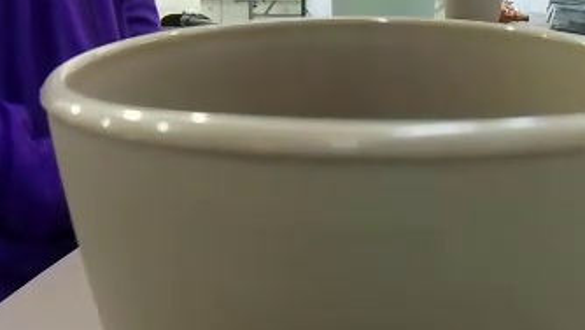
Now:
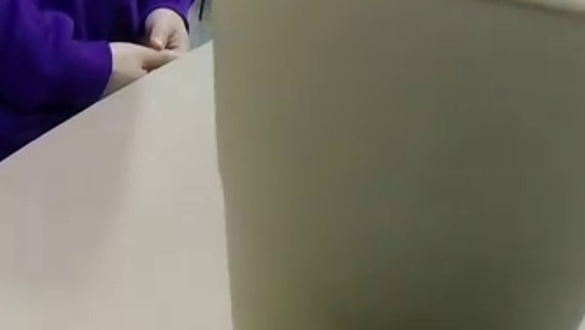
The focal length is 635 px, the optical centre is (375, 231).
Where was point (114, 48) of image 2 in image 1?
hidden
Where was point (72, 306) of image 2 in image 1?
out of view
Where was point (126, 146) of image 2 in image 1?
hidden
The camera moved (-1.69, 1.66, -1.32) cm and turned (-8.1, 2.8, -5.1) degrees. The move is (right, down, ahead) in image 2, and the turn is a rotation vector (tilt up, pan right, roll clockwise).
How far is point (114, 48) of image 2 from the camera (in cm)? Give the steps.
In image 1: hidden, so can't triangulate
Depth ≈ 56.2 cm
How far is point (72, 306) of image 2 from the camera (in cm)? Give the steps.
In image 1: out of view, so can't triangulate
Depth ≈ 24.1 cm
